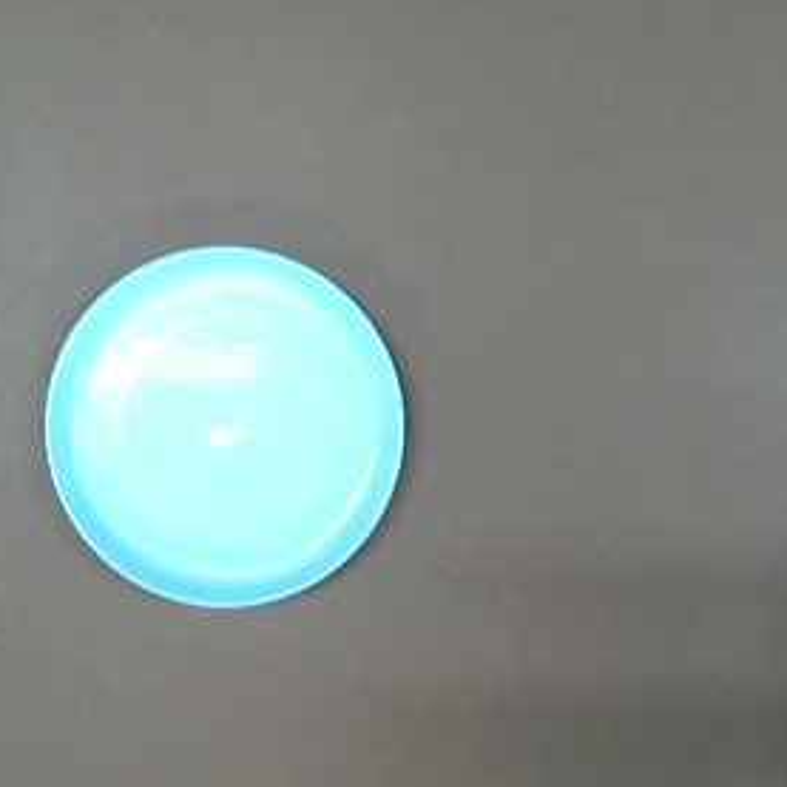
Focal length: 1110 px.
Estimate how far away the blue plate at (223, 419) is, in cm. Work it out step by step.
True size ≈ 18.6 cm
Opposite edges: (224, 248), (224, 606)
Size in the image = 606 - 248 = 358 px
Depth = focal length * true size / size in the image = 1110 * 18.6 / 358 = 57.7 cm
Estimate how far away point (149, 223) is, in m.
0.582
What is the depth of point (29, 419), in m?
0.589
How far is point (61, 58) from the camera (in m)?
0.577
